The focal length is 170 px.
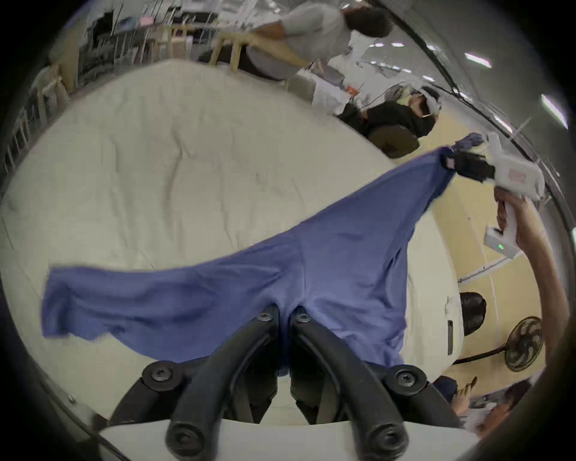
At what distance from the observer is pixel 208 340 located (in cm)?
14.0

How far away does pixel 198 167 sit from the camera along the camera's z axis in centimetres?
24.5

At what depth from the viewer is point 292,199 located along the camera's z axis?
1.018 feet

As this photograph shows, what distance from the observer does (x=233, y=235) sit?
0.748 ft

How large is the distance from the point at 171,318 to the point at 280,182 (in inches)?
10.93

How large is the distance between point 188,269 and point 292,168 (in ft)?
0.934

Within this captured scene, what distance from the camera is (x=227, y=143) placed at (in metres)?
0.299

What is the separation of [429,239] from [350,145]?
0.577 m

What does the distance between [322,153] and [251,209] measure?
12.33 inches

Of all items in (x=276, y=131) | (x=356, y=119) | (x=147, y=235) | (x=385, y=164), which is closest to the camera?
(x=147, y=235)

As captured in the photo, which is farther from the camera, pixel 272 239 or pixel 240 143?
pixel 240 143

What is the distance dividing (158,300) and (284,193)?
0.258 metres

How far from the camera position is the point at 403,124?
87.3 cm

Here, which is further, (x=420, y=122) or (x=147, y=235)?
(x=420, y=122)

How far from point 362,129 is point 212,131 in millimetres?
1367

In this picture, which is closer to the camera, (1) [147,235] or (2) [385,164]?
(1) [147,235]

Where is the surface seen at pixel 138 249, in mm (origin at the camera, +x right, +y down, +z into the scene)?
(-184, 23, 157)

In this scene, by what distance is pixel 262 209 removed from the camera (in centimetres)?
26.9

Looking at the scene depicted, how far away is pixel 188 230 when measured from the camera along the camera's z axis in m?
0.200

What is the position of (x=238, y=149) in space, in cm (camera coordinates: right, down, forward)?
(-9.9, -16.5, 30.7)

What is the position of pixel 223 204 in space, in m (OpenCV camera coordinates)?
(-0.096, -0.040, 0.240)

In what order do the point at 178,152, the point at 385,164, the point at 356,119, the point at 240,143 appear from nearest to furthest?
1. the point at 178,152
2. the point at 240,143
3. the point at 385,164
4. the point at 356,119

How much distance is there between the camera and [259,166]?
31.0cm
